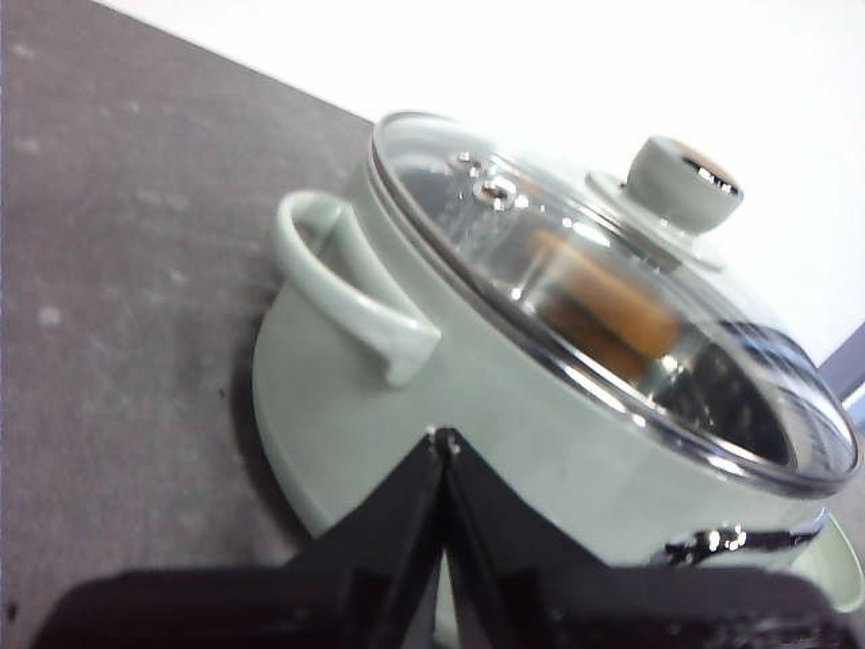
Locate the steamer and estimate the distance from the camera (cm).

473,406, 18 cm

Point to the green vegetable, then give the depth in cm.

I can't tell, because I don't see any green vegetable.

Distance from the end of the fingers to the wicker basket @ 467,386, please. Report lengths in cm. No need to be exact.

I don't see the wicker basket anywhere in the frame.

